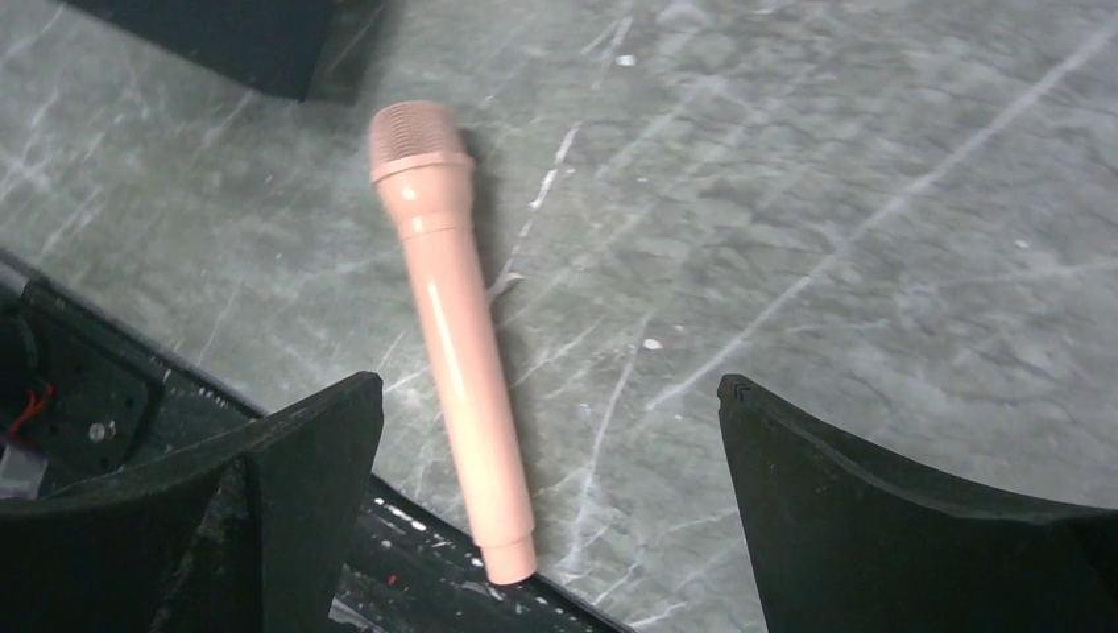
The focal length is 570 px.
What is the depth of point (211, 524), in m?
0.080
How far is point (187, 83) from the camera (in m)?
0.333
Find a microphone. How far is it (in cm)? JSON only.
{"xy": [421, 158], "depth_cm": 25.6}
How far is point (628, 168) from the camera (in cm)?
28.6
